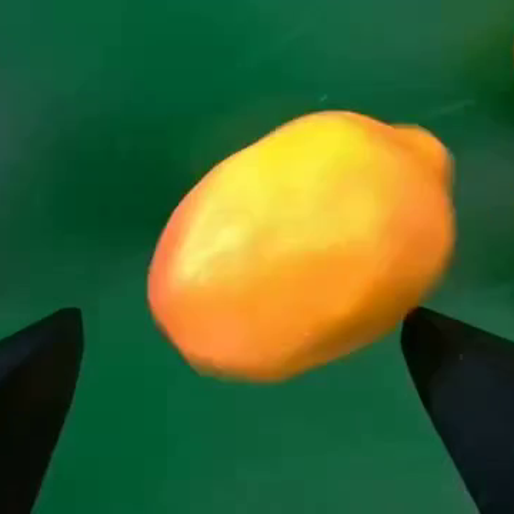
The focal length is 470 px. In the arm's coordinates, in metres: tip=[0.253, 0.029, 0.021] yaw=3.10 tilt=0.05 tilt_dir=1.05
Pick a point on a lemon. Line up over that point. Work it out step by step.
Lemon: at (306, 243)
Where the gripper would land: (257, 336)
Error right in the picture ≈ 0.008 m
Error up in the picture ≈ 0.027 m
Picture right, in the arm's axes = (cos(yaw), sin(yaw)) = (cos(3.10), sin(3.10)) = (-0.999, 0.042)
Picture up, in the arm's axes = (-sin(yaw), cos(yaw)) = (-0.042, -0.999)
Move = error right * picture right + error up * picture up = 0.008 * (-0.999, 0.042) + 0.027 * (-0.042, -0.999) = (-0.009, -0.027) m
Goal = tip + move = (0.253, 0.029) + (-0.009, -0.027) = (0.244, 0.002) m
Distance to move = sqrt((-0.009)^2 + (-0.027)^2) = 0.028 m
Lined up before moving (within 0.02 m)? 0.028 >= 0.02, so no
